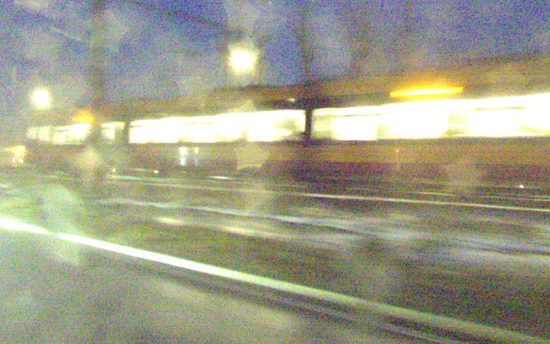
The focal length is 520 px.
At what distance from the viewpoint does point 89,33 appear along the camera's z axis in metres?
16.5

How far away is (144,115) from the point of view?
2436 centimetres

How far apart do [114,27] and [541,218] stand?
7530 millimetres

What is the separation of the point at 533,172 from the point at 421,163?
9.90 feet

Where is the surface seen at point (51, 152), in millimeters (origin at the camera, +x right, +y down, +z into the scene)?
(-12778, -1136, 30174)

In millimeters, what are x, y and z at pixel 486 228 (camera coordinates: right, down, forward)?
(3428, 877, 8508)

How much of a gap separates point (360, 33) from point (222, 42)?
24.9 metres

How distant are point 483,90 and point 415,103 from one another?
1.92 meters

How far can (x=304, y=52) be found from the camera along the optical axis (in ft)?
216

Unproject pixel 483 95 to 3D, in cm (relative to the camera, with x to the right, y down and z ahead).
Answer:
(560, -199, 1391)

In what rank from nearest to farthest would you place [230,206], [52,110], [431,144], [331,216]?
[331,216] < [230,206] < [431,144] < [52,110]

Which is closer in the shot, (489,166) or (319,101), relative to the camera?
(489,166)

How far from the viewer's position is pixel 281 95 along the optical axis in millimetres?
18599

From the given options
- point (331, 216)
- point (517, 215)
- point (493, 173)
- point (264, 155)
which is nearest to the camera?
point (517, 215)

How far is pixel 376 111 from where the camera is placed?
16.0m

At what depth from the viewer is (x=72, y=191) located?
17822 millimetres

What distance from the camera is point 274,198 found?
11881 mm

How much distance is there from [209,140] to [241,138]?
192 centimetres

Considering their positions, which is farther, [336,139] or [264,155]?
[264,155]

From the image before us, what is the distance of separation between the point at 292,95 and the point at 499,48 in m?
7.16

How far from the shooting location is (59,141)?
30.0 metres

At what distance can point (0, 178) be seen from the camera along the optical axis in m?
22.8

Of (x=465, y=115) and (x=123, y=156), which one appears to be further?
(x=123, y=156)
